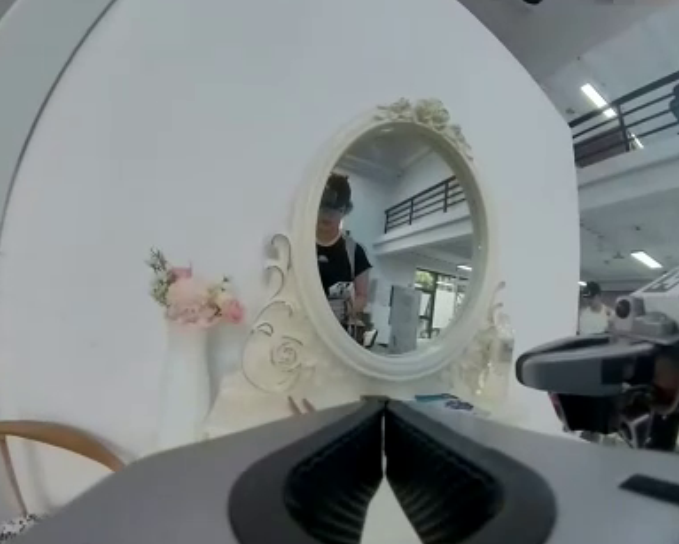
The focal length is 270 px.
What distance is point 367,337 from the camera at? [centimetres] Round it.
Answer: 58 cm
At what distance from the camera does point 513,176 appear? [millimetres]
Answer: 744 mm
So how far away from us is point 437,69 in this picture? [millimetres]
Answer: 702 mm
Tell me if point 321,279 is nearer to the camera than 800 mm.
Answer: yes
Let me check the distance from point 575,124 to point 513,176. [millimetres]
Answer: 3833 mm
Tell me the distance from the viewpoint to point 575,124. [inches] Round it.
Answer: 105 in
